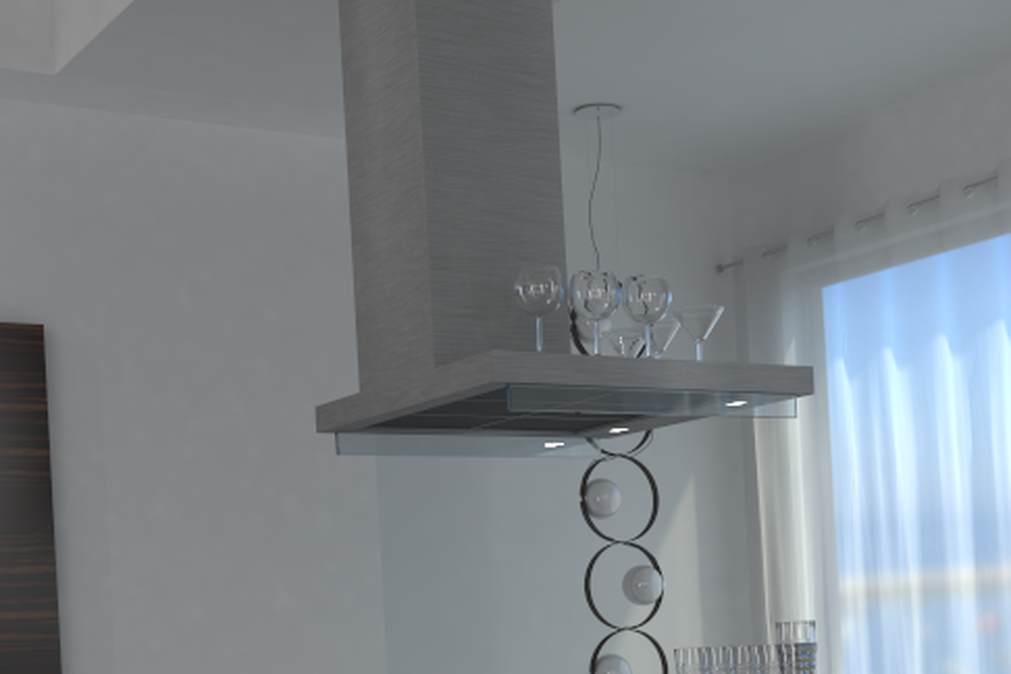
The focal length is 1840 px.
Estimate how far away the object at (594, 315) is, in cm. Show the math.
Opposite edges: (595, 270), (595, 354)
Actual size ≈ 20.2 cm
Apparent size = 354 - 270 = 84 px
Depth = focal length × actual size / apparent size = 1840 × 20.2 / 84 = 442.5 cm
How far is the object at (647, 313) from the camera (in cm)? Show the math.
Opposite edges: (648, 276), (648, 357)
Actual size ≈ 19.9 cm
Apparent size = 357 - 276 = 81 px
Depth = focal length × actual size / apparent size = 1840 × 19.9 / 81 = 452.0 cm
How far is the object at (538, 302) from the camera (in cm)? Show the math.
Opposite edges: (516, 275), (543, 347)
Actual size ≈ 18.1 cm
Apparent size = √((543 - 516)² + (347 - 275)²) = 77 px
Depth = focal length × actual size / apparent size = 1840 × 18.1 / 77 = 432.5 cm
